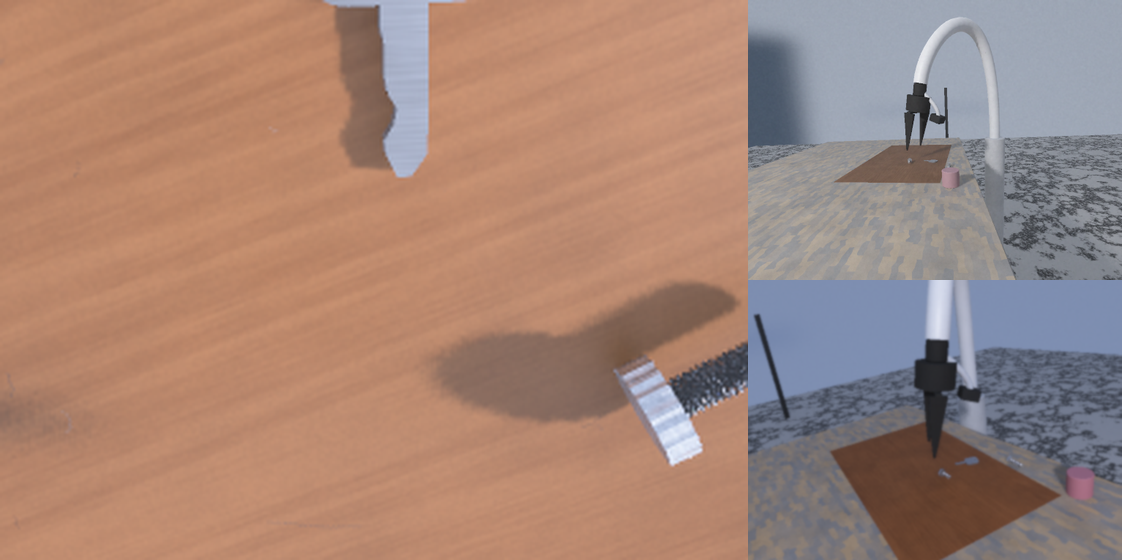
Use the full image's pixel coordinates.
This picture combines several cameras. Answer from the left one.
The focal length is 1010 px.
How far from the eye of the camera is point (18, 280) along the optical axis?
0.133m

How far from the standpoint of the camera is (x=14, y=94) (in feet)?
0.404

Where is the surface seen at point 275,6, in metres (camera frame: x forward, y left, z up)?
(0.123, 0.012, 0.034)

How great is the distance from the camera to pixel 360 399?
148mm

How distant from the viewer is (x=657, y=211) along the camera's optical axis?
142mm

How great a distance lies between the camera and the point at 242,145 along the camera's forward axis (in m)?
0.130

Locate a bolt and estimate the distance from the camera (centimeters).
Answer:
(716, 381), 14.3 centimeters

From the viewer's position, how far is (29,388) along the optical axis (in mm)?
140

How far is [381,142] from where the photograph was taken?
0.132m

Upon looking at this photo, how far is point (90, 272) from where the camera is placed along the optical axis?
0.134 m
